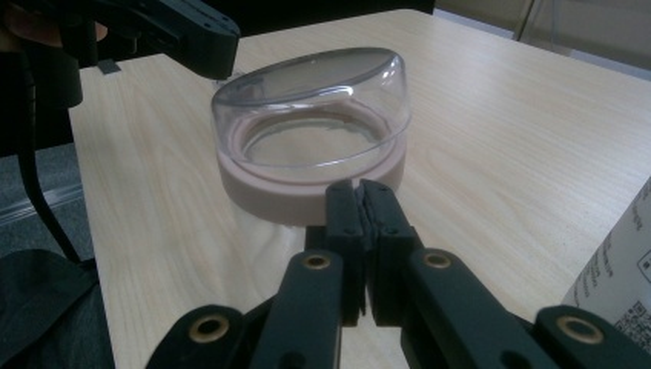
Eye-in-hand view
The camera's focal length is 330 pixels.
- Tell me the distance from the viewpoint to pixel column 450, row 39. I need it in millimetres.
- Approximately 512 millimetres.
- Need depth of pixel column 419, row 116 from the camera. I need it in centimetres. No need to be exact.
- Approximately 34 centimetres.
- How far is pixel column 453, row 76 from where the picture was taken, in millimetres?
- Approximately 411 millimetres.
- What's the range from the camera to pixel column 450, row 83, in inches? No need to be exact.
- Approximately 16 inches.
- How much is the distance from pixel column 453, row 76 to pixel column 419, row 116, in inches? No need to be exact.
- Approximately 5 inches.
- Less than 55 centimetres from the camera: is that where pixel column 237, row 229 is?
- Yes.
